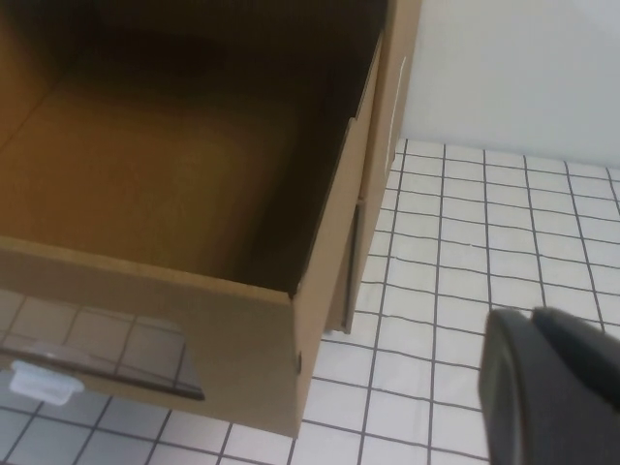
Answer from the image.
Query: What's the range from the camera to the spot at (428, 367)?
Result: about 481 millimetres
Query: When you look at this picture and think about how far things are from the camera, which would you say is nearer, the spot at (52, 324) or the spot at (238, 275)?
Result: the spot at (52, 324)
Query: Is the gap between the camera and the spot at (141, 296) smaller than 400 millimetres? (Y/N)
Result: Y
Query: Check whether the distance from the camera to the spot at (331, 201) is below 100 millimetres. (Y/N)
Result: N
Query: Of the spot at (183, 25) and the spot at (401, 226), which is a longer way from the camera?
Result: the spot at (401, 226)
